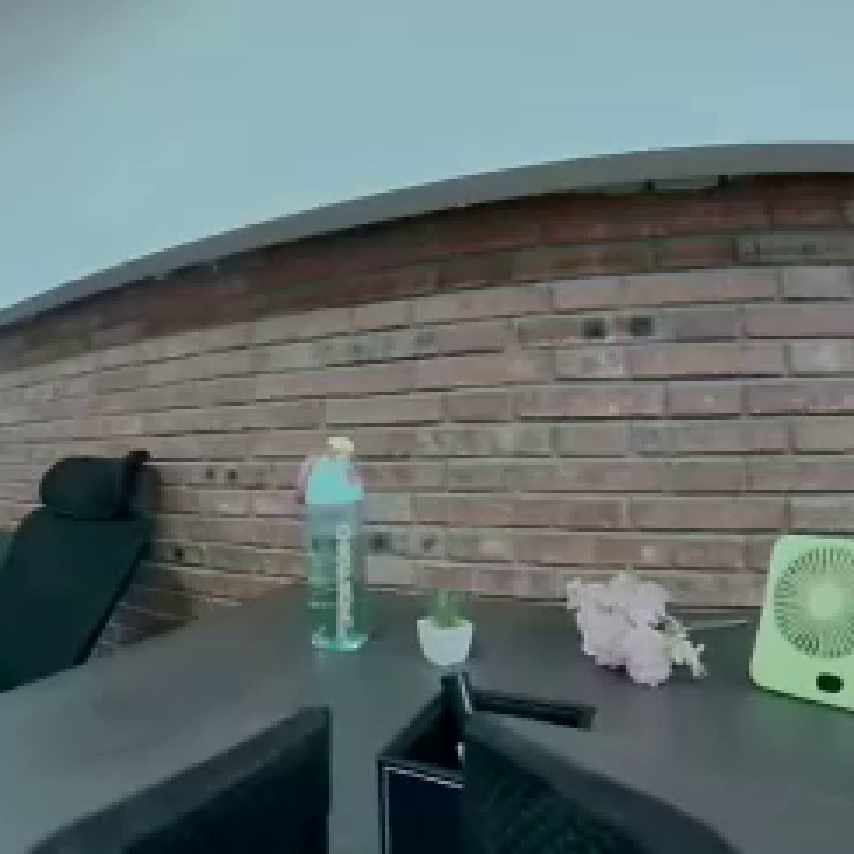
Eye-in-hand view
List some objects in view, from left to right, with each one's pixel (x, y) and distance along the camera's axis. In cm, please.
1. teal water bottle: [334, 491]; 66.4 cm
2. small potted plant: [446, 635]; 61.5 cm
3. pink flower: [603, 631]; 58.2 cm
4. pink flower: [645, 603]; 56.1 cm
5. pink flower: [649, 663]; 52.0 cm

